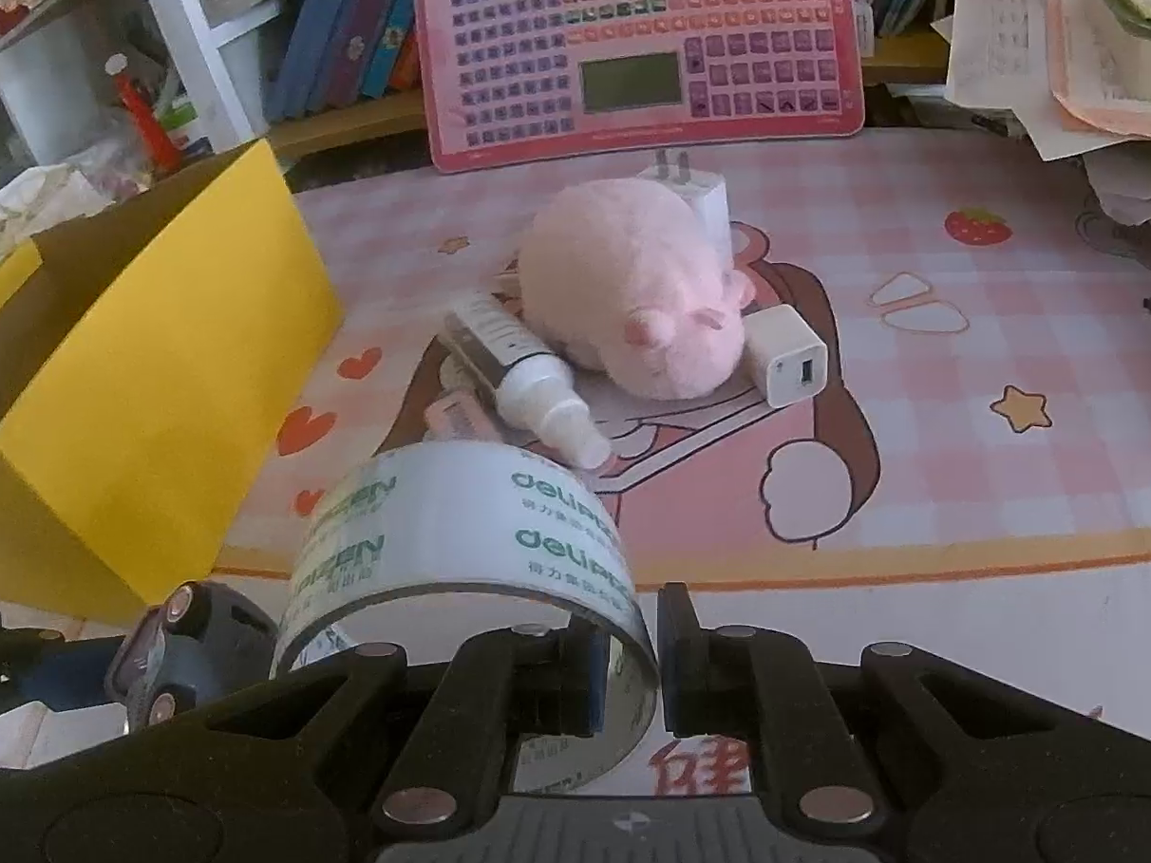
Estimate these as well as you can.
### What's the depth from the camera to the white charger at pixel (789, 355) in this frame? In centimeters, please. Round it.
26 centimeters

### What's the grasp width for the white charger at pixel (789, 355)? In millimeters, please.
30 millimeters

